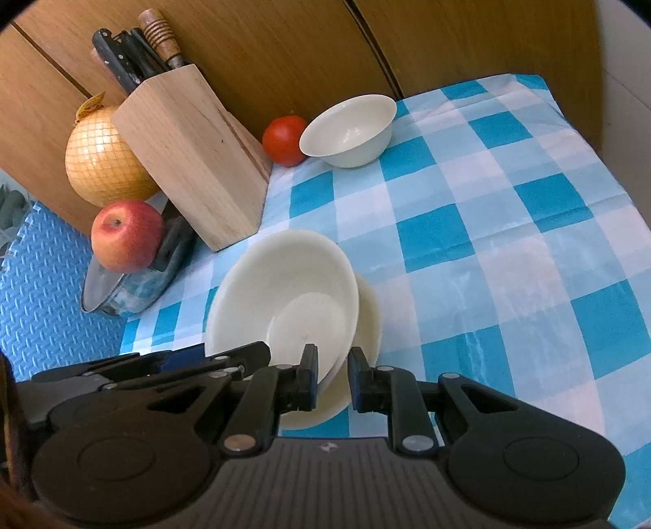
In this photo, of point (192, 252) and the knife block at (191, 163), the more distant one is point (192, 252).
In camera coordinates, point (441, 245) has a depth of 22.5 centimetres.
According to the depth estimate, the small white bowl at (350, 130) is 33.8 centimetres from the camera.
